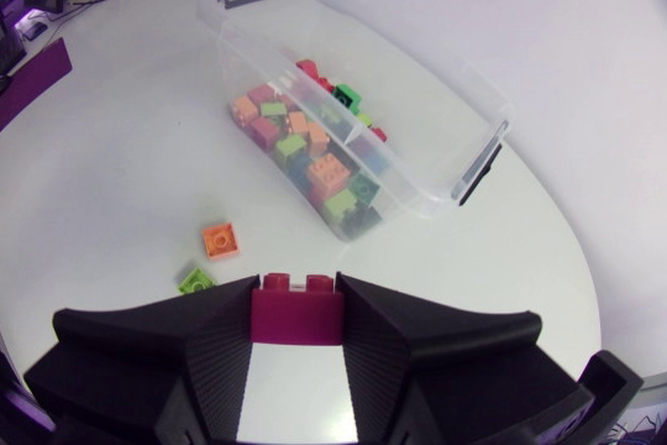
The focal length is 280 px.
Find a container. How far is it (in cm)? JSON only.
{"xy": [460, 105], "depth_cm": 24.8}
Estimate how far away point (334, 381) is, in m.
0.250
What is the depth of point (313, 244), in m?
0.308
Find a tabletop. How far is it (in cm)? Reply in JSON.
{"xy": [103, 161], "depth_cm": 31.2}
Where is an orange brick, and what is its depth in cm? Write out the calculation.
Position in the image: (220, 237)
Endpoints: (215, 225), (223, 257)
Size in pixels = √((223 - 215)² + (257 - 225)²) = 33 px
Actual size ≈ 3.3 cm
Depth = focal length · actual size / size in pixels = 280 · 3.3 / 33 = 28.0 cm
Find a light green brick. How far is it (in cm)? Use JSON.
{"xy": [195, 278], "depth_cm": 26.6}
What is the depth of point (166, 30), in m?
0.445
